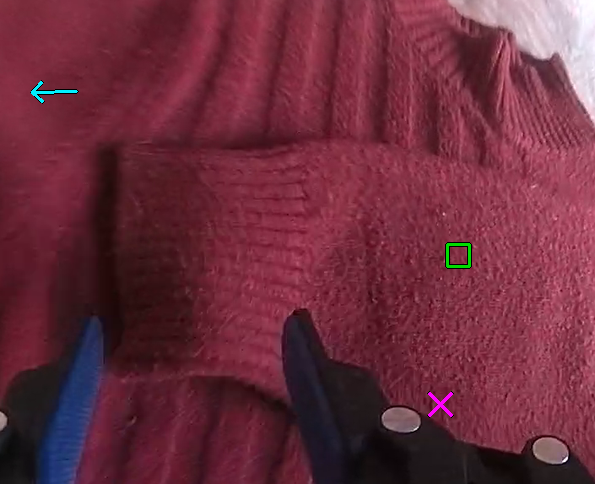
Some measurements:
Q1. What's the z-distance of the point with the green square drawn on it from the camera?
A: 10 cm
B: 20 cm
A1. B: 20 cm

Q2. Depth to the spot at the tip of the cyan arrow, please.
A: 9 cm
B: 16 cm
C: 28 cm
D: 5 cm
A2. B: 16 cm

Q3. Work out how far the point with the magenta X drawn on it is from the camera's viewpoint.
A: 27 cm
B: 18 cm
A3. B: 18 cm

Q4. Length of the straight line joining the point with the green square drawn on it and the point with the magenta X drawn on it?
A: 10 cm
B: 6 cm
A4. B: 6 cm

